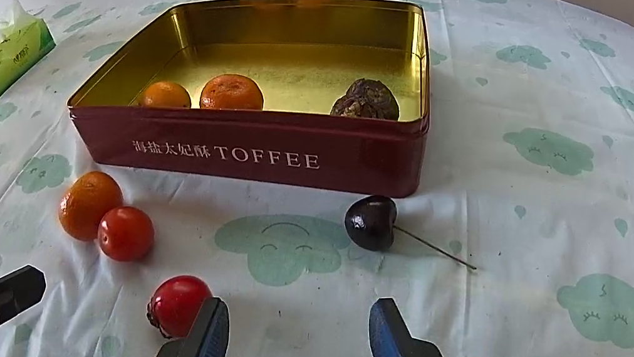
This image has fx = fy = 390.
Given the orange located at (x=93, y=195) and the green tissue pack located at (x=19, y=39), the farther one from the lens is the green tissue pack.
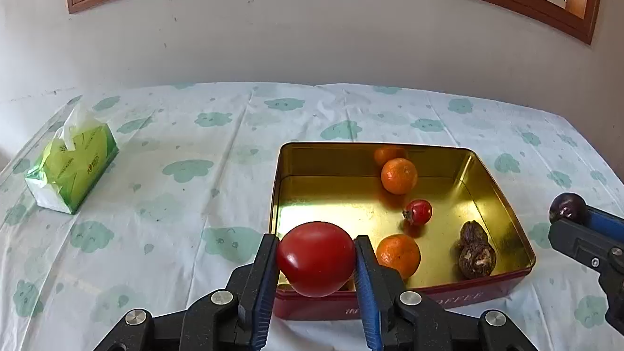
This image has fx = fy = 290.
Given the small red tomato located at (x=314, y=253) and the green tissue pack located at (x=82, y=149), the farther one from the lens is the green tissue pack.
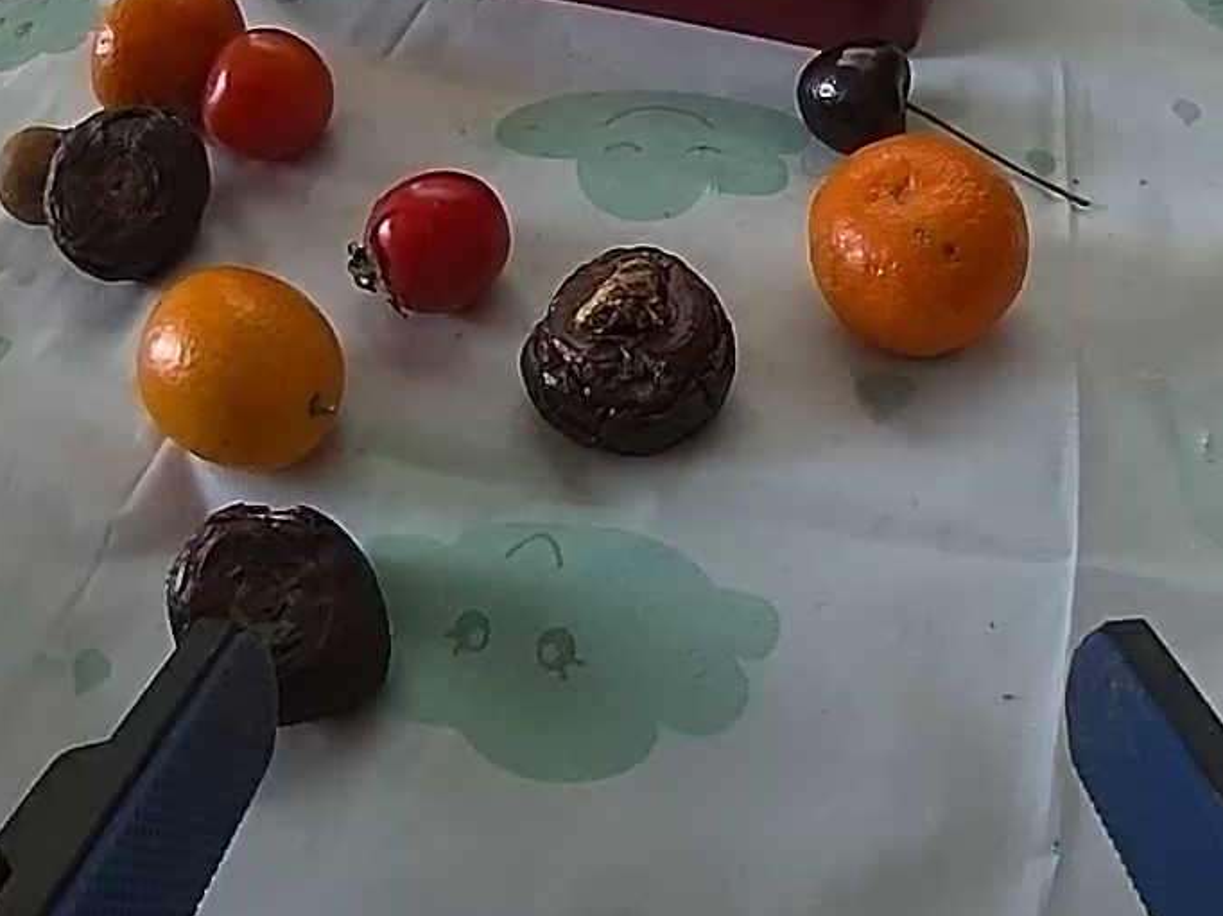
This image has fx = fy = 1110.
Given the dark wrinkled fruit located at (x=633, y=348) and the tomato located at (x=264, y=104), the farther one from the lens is the tomato.
